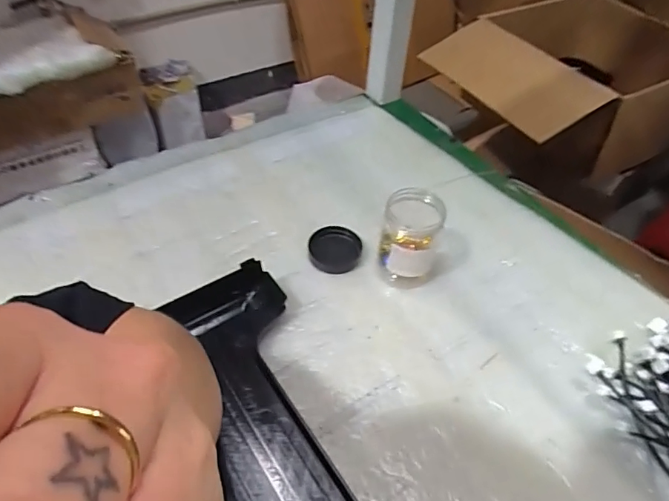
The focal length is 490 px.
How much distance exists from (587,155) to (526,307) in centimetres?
114.3

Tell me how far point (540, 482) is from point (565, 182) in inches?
53.51

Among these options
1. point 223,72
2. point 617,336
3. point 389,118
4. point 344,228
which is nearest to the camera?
point 617,336

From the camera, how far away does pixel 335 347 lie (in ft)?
1.51

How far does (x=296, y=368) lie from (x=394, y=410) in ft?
0.31

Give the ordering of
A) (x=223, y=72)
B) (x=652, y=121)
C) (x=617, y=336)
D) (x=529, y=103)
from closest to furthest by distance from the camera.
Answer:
(x=617, y=336) → (x=529, y=103) → (x=652, y=121) → (x=223, y=72)

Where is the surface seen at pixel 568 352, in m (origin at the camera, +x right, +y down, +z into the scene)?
(0.221, 0.096, 0.464)

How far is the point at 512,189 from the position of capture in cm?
63.5

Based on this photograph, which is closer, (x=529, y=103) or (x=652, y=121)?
(x=529, y=103)

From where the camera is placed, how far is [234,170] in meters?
0.62

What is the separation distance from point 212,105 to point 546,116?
1.52 meters

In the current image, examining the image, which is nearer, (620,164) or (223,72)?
(620,164)

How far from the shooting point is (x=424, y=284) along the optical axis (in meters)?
0.52

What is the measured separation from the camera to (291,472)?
1.245 ft

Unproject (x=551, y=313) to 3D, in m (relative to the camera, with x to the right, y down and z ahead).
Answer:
(0.217, 0.063, 0.491)

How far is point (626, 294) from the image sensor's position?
506mm

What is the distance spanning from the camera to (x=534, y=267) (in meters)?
0.53

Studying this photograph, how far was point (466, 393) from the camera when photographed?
1.428ft

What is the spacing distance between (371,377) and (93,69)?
1307mm

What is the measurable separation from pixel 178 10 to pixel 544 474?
1787mm

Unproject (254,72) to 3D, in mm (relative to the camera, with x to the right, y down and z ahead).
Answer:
(-346, -767, 2111)

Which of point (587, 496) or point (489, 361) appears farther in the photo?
point (489, 361)

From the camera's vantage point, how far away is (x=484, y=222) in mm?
582
